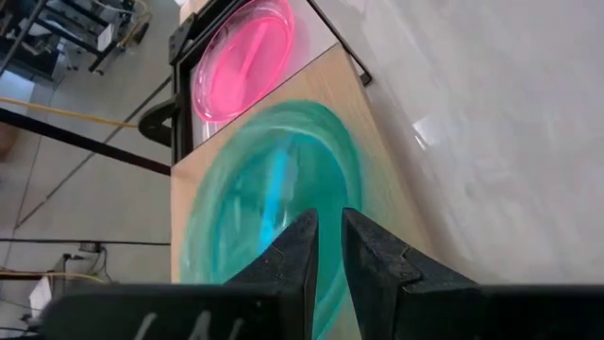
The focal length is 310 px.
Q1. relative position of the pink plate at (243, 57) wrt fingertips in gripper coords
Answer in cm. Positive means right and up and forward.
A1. [-8.4, 6.1, 29.2]

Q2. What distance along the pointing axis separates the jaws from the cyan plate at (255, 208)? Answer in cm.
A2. 10.0

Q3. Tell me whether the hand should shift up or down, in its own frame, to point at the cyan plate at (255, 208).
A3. down

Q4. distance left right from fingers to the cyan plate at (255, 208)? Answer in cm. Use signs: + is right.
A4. -4.6

